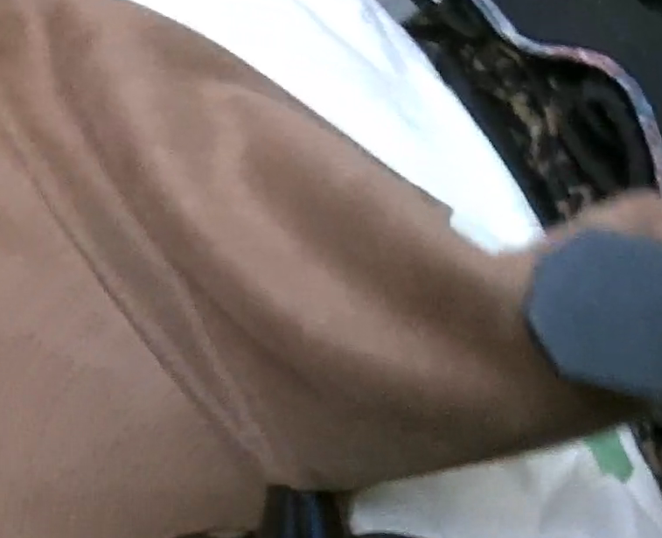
further back: the spot at pixel (650, 456) or the spot at pixel (149, 366)	the spot at pixel (650, 456)
estimated depth of the spot at pixel (125, 67)	16.7 cm
d(the spot at pixel (54, 359), the spot at pixel (125, 67))	8.1 cm
estimated depth of the spot at pixel (117, 163)	16.0 cm
